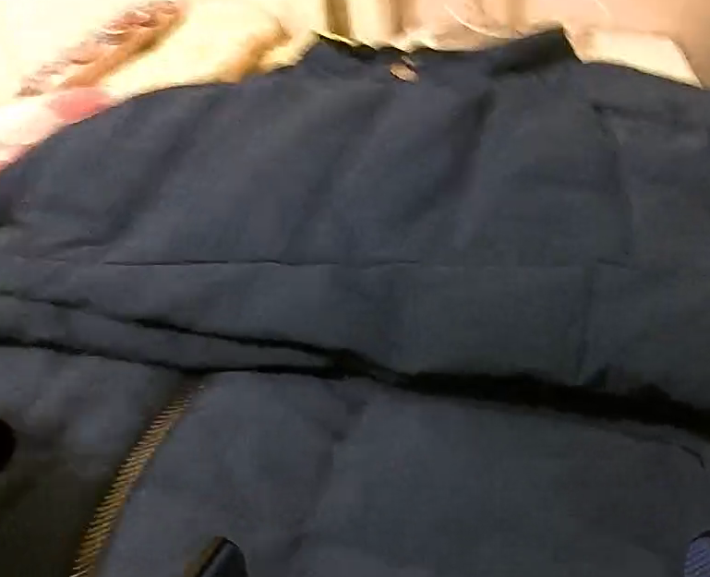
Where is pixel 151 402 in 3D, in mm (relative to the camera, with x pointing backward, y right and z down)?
(-182, -70, 36)

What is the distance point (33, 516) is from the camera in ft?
0.497

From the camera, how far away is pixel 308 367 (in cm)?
17.1

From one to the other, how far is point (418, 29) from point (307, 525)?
105.6 centimetres

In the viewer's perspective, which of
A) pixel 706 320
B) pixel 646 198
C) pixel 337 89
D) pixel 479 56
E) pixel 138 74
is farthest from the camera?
pixel 138 74

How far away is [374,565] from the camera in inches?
4.75

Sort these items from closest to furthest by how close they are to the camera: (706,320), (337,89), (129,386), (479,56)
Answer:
(706,320), (129,386), (337,89), (479,56)

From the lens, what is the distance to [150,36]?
92.1 centimetres

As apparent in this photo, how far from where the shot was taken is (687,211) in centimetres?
15.3

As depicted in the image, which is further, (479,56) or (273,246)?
(479,56)

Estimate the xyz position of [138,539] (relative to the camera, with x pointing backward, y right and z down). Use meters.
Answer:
(-0.140, -0.063, 0.066)

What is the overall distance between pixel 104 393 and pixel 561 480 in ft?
0.512

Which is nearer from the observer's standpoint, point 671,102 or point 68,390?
point 68,390

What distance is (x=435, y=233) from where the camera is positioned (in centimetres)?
16.7

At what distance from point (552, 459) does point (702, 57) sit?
3.465 feet

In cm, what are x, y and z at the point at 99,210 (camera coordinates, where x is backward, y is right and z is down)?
(-23.9, -11.6, -3.8)

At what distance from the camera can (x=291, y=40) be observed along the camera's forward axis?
3.496ft

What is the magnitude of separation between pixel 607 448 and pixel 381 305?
7.2cm

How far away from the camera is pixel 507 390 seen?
149mm

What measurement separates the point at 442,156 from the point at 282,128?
0.082 m

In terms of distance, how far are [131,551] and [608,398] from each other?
0.139 m

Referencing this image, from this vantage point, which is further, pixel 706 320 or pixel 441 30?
pixel 441 30

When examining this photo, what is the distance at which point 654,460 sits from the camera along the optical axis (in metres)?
0.124
